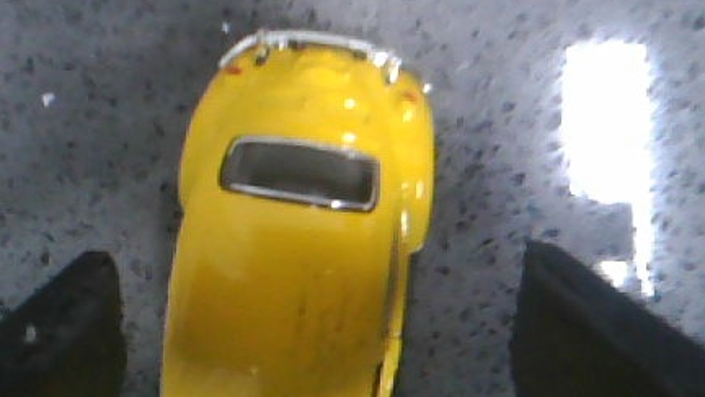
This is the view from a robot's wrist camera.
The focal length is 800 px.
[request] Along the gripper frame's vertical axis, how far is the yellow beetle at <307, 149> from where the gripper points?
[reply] up: 2.2 centimetres
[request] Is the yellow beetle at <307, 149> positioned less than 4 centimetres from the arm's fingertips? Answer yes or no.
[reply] yes
